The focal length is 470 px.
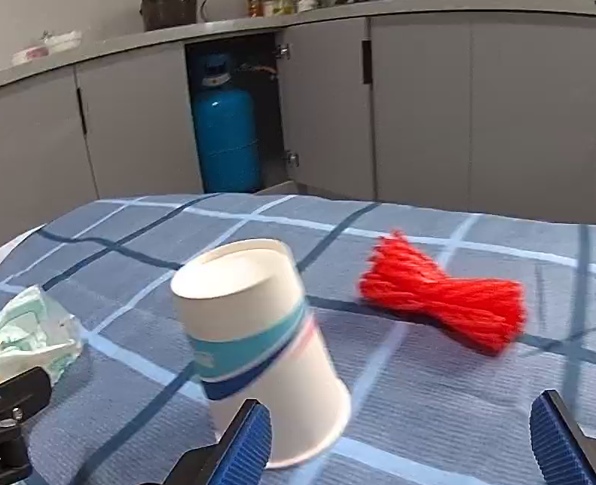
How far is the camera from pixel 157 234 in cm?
47.7

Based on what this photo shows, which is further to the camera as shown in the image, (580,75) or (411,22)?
(411,22)

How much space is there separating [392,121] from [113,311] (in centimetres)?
129.8

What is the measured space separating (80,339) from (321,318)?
161 mm

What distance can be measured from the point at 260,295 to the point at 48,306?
0.175 metres

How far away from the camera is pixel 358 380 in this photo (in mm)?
239

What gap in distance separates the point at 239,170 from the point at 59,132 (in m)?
0.790

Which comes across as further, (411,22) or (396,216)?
(411,22)

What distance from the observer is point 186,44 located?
1.539 meters

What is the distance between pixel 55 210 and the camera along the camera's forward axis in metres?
1.377

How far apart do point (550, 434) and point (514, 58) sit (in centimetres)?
121.6

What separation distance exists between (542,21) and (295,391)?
1158mm

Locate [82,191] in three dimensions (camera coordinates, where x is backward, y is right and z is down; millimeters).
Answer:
(-1424, -721, -178)

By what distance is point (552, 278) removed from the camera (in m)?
0.293

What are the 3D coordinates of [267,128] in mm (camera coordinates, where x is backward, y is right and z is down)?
(-2051, -149, -507)

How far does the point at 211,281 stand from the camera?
0.617ft

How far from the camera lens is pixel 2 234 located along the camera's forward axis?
127.2 cm

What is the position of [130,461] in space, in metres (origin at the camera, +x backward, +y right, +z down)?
(-0.210, -0.091, 0.107)

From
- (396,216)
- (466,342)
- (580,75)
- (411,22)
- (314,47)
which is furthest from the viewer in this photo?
(314,47)

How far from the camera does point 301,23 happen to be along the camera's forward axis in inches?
65.12

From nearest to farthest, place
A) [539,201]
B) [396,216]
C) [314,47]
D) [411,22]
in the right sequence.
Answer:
[396,216]
[539,201]
[411,22]
[314,47]

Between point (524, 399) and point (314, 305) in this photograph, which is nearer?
point (524, 399)

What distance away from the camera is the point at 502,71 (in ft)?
3.630
